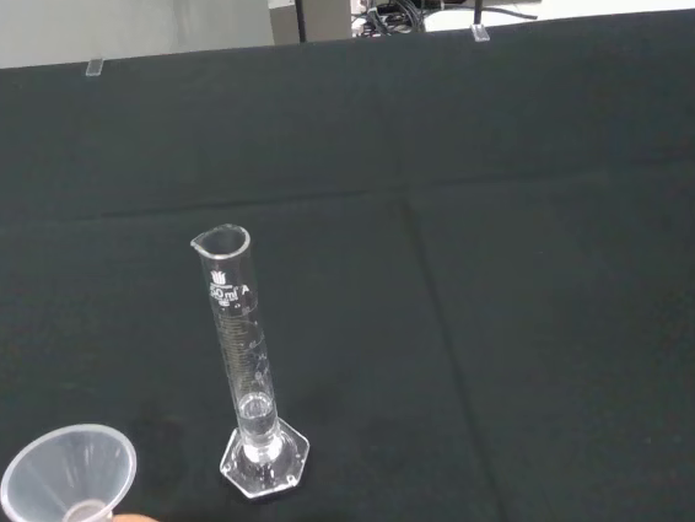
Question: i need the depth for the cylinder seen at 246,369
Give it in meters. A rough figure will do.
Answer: Roughly 0.44 m

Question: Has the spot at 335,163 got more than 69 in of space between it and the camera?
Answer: No

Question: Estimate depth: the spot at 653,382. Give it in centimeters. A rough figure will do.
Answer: Roughly 55 cm

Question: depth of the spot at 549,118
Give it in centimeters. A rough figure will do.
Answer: Roughly 83 cm

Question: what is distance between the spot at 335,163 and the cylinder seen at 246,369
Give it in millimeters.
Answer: Roughly 381 mm

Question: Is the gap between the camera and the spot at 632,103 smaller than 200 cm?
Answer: Yes

